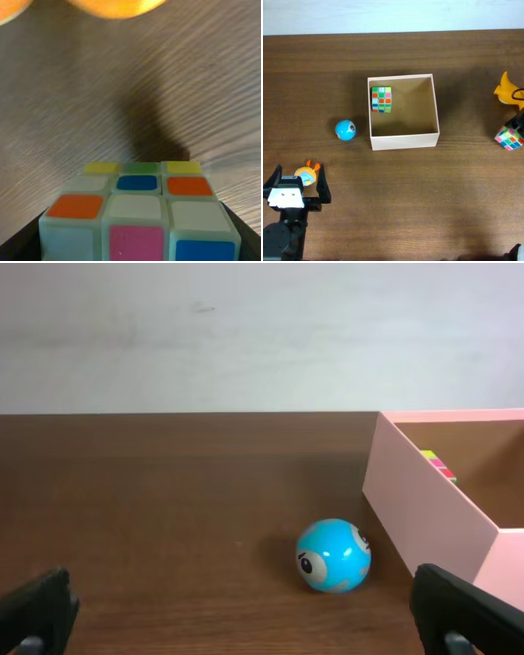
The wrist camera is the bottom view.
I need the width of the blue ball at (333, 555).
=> 56 millimetres
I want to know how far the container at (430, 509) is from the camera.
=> 286 millimetres
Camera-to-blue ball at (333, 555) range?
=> 264 millimetres
